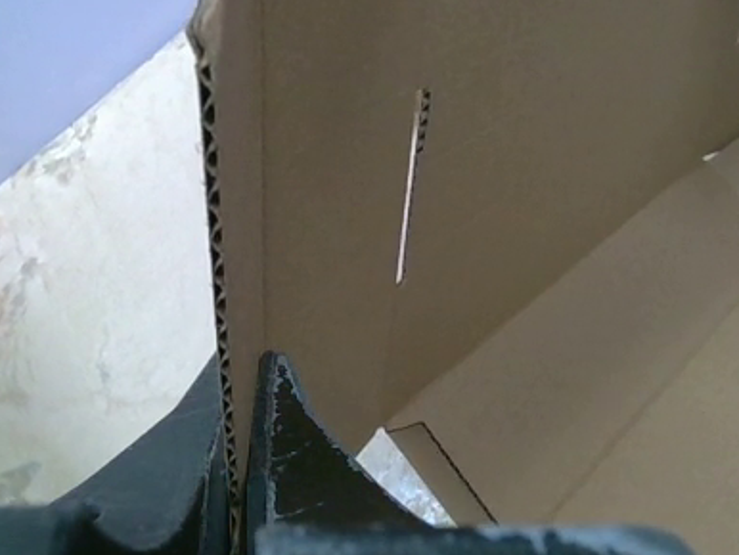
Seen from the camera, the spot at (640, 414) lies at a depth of 33.6 centimetres.
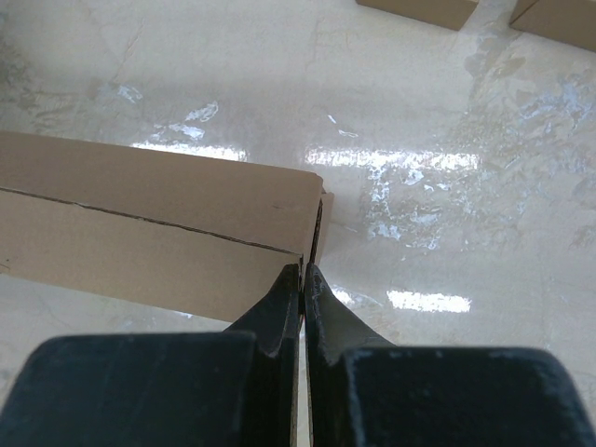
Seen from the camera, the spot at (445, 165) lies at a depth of 31.8 centimetres.
